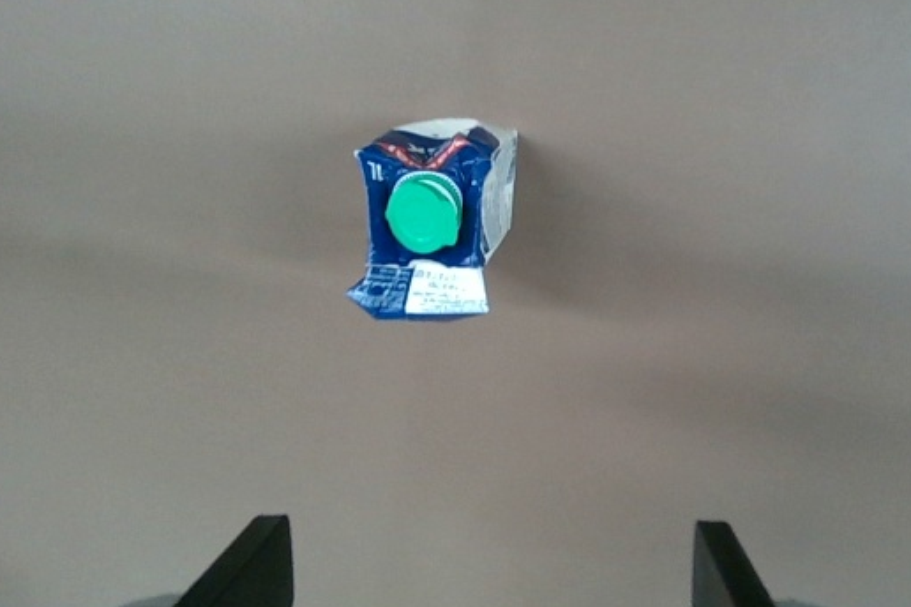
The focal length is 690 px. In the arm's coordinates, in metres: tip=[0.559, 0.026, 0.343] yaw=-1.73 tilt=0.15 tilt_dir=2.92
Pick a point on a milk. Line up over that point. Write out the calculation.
Milk: at (426, 224)
Spot straight below the gripper: (528, 244)
Gap right in the image ≈ -0.040 m
Gap up in the image ≈ 0.049 m
Image right, in the arm's axes = (cos(yaw), sin(yaw)) = (cos(-1.73), sin(-1.73)) = (-0.159, -0.987)
Image up, in the arm's axes = (-sin(yaw), cos(yaw)) = (0.987, -0.159)
Move = gap right × image right + gap up × image up = -0.040 × (-0.159, -0.987) + 0.049 × (0.987, -0.159) = (0.055, 0.032) m
New position = tip + move = (0.559, 0.026) + (0.055, 0.032) = (0.614, 0.058) m
Distance to move = √(0.055² + 0.032²) = 0.064 m
Lined up before moving (within 0.02 m)? 0.064 ≥ 0.02, so no
